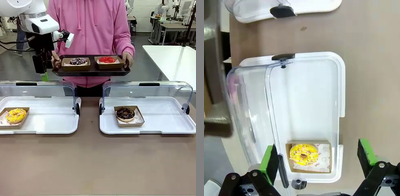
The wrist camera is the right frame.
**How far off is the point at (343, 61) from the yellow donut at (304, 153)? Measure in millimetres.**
300 millimetres.

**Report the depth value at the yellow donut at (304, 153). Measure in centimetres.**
44.6 centimetres.

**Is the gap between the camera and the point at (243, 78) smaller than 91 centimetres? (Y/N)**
Y.

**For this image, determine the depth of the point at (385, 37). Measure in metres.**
0.338 metres.

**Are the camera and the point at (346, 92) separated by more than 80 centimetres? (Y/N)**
N.

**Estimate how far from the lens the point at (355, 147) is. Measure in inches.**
17.8 inches.

